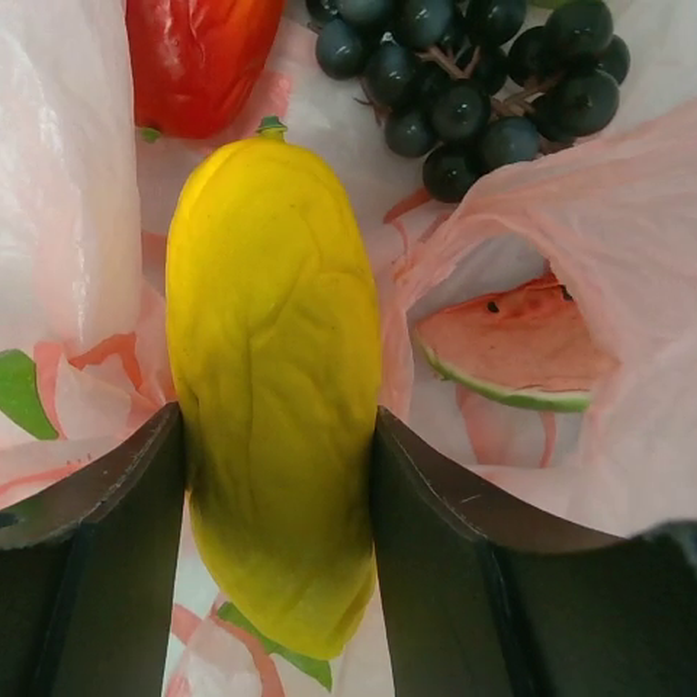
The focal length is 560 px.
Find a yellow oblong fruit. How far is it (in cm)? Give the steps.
Pixel: (273, 363)
Edge pixels: (179, 400), (378, 389)
Apparent size = sqrt((378 - 179)^2 + (400 - 389)^2) = 199 px
Actual size: about 4.4 cm
Depth = focal length * actual size / apparent size = 560 * 4.4 / 199 = 12.4 cm
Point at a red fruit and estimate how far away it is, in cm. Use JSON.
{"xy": [196, 58], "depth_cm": 16.7}
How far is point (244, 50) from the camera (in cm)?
17.0
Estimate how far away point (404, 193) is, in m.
0.203
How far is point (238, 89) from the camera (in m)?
0.177
